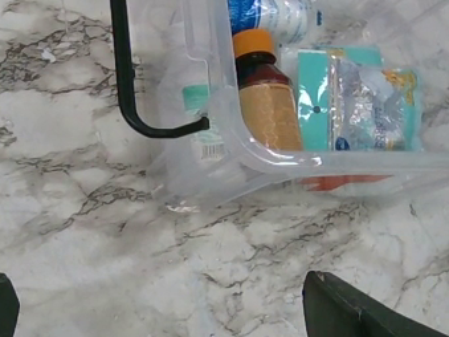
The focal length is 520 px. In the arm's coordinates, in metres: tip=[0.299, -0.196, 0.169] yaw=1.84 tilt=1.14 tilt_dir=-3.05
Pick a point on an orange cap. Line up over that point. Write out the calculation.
Orange cap: pixel (253, 40)
Where the gripper would land: (72, 314)
Gap right in the image ≈ 0.101 m
Gap up in the image ≈ 0.169 m
Image right, in the arm's axes = (cos(yaw), sin(yaw)) = (cos(1.84), sin(1.84)) = (-0.266, 0.964)
Image up, in the arm's axes = (-sin(yaw), cos(yaw)) = (-0.964, -0.266)
Move = gap right · image right + gap up · image up = 0.101 · (-0.266, 0.964) + 0.169 · (-0.964, -0.266) = (-0.190, 0.052) m
Goal = tip + move = (0.299, -0.196) + (-0.190, 0.052) = (0.109, -0.144) m
Distance to move = √((-0.190)² + 0.052²) = 0.197 m
Already lined up (within 0.02 m)? 0.197 ≥ 0.02, so no
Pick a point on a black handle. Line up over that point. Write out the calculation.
Black handle: pixel (123, 65)
Where the gripper would land: (72, 314)
Gap right in the image ≈ 0.006 m
Gap up in the image ≈ 0.108 m
Image right, in the arm's axes = (cos(yaw), sin(yaw)) = (cos(1.84), sin(1.84)) = (-0.266, 0.964)
Image up, in the arm's axes = (-sin(yaw), cos(yaw)) = (-0.964, -0.266)
Move = gap right · image right + gap up · image up = 0.006 · (-0.266, 0.964) + 0.108 · (-0.964, -0.266) = (-0.106, -0.023) m
Goal = tip + move = (0.299, -0.196) + (-0.106, -0.023) = (0.193, -0.219) m
Distance to move = √((-0.106)² + (-0.023)²) = 0.108 m
Already lined up (within 0.02 m)? 0.108 ≥ 0.02, so no
